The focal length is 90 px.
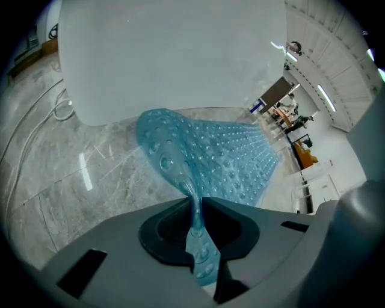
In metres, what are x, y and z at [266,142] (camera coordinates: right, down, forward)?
(0.639, -0.090, 0.683)

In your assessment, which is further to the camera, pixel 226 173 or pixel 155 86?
pixel 226 173

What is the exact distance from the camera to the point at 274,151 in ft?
2.40

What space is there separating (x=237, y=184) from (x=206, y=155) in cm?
14.2

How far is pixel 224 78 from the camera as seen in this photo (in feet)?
0.94

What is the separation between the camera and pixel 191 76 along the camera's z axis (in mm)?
212

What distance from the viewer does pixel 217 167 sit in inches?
10.61

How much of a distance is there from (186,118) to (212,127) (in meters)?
0.12

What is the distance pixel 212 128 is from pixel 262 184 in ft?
1.15

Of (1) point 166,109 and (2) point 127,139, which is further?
(1) point 166,109

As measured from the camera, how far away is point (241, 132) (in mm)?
476

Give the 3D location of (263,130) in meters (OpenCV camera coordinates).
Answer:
(0.747, -0.240, 0.834)

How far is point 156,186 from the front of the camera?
17.2 cm

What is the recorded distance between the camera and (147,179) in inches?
6.72

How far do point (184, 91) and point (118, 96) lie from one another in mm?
186

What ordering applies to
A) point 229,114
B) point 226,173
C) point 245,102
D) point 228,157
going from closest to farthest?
point 226,173, point 228,157, point 229,114, point 245,102

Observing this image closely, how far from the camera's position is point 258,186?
1.088ft

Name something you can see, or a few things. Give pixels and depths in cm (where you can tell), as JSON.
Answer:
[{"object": "white curved tub wall", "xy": [169, 55]}, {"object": "mat", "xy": [229, 162], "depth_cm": 30.7}]
